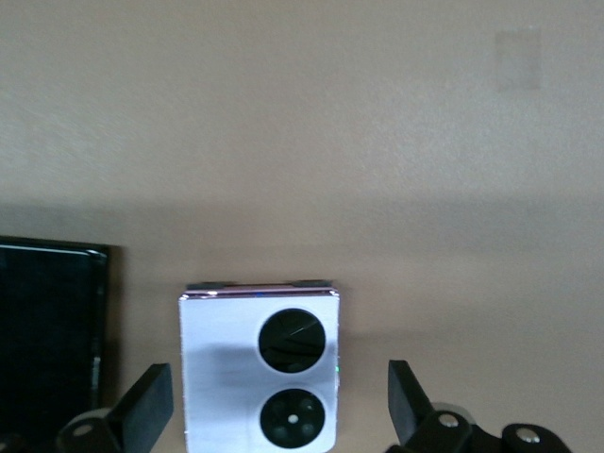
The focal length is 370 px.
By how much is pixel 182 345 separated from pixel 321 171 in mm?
105

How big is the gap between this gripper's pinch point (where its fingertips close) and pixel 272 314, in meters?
0.024

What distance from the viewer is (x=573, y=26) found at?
0.181 metres

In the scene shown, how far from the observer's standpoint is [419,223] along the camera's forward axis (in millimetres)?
185

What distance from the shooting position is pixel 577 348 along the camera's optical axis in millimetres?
203

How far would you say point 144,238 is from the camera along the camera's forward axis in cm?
17.3

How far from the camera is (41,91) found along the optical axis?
0.160 meters

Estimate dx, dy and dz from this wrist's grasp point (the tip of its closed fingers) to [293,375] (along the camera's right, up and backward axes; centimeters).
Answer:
(0.5, -0.7, -1.0)

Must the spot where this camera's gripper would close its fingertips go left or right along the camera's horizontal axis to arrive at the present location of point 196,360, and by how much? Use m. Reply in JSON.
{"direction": "left", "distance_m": 0.040}

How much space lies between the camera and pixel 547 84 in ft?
0.601

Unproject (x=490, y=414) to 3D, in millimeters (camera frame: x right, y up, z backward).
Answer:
(103, -103, -202)

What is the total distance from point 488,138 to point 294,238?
0.110 metres

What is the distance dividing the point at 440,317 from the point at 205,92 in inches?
6.39

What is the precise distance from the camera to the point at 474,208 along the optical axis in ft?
0.614

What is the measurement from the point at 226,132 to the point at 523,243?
162mm

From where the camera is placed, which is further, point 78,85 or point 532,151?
point 532,151

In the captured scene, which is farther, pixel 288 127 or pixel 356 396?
pixel 356 396

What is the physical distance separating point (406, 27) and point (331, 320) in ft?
0.471

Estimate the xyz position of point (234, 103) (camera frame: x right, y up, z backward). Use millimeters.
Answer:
(-33, 59, -169)

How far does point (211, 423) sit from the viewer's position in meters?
0.174

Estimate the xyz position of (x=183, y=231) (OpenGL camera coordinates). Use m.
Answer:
(-0.058, -0.001, -0.175)

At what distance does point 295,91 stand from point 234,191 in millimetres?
55

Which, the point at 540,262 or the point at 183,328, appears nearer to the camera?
the point at 183,328

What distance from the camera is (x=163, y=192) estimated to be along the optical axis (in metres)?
0.171

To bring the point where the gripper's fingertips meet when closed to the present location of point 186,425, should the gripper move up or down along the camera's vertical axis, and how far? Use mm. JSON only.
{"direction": "down", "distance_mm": 31}
